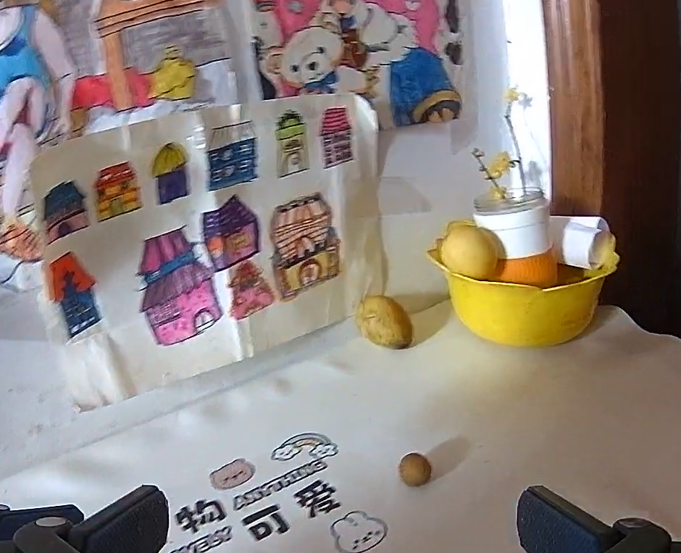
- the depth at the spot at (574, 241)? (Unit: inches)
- About 22.3 in.
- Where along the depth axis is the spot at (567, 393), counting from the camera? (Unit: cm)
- About 49.8 cm.
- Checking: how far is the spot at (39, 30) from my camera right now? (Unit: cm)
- About 38.9 cm.
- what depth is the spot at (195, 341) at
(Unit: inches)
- About 21.3 in.
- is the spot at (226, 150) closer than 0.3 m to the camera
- No.
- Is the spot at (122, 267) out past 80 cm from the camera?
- No.
